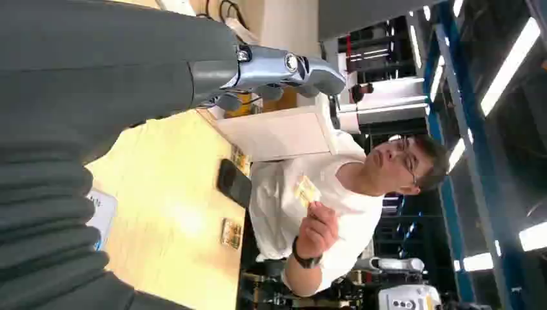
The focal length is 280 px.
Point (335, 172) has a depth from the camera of 34.1 in.
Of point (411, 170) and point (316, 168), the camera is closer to point (411, 170).
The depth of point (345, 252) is 32.1 in.
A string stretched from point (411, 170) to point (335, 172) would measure 8.5 in.
